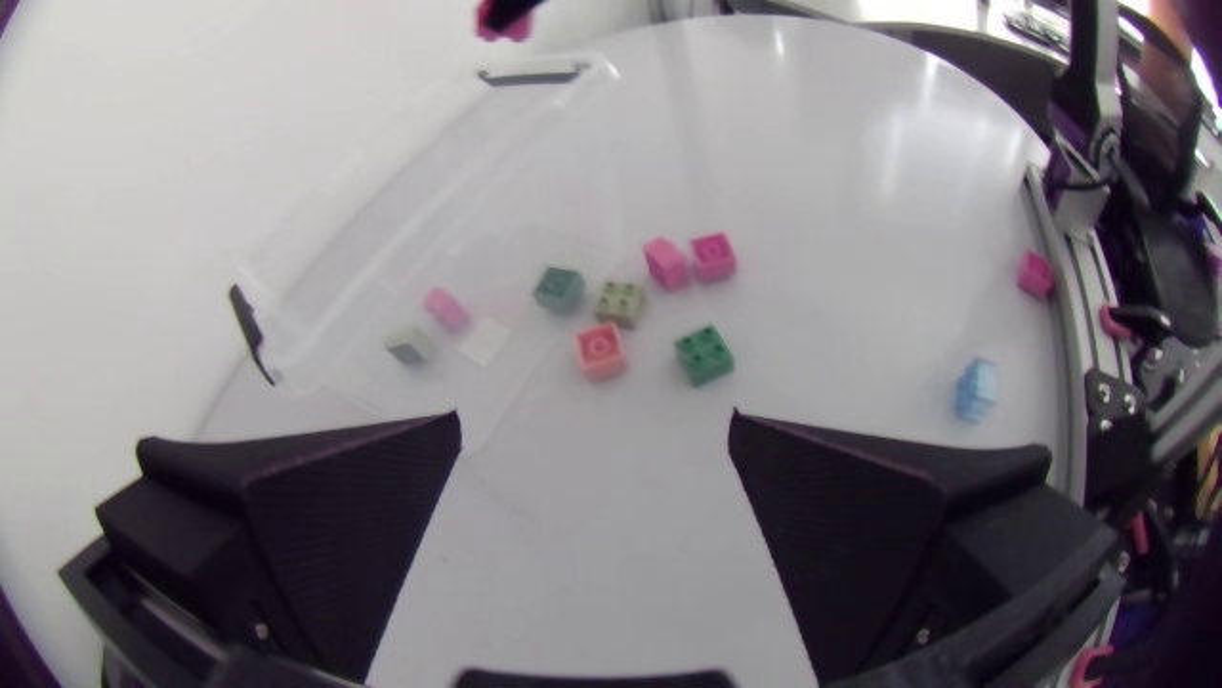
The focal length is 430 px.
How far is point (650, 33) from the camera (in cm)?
78.3
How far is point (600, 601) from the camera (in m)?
0.222
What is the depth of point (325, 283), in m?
0.304
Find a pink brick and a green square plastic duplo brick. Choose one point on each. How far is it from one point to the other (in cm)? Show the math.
Pink brick: at (663, 257), depth ≈ 33.5 cm
Green square plastic duplo brick: at (701, 350), depth ≈ 28.8 cm
Difference in the image plane ≈ 7.2 cm
Depth difference = 33.5 - 28.8 = 4.7 cm
Straight-line distance = √(difference in the image plane² + depth difference²) = √(7.2² + 4.7²) = 8.6 cm
